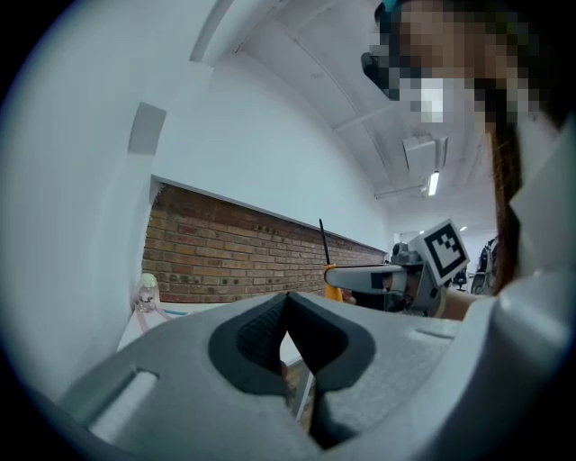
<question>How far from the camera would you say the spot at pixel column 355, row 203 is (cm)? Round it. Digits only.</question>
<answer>214</answer>
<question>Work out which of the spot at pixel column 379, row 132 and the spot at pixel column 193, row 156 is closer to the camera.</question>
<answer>spot at pixel column 193, row 156</answer>
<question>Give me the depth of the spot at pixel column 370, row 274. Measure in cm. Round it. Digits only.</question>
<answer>15</answer>
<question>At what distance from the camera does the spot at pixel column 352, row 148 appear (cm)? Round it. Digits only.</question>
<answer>231</answer>
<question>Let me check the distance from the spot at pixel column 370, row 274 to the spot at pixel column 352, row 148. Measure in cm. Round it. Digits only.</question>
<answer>296</answer>
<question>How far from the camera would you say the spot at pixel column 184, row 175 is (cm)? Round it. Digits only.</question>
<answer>59</answer>
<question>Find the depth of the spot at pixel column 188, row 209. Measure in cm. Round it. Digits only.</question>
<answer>72</answer>
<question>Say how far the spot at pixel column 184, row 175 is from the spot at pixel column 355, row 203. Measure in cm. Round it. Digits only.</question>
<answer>229</answer>
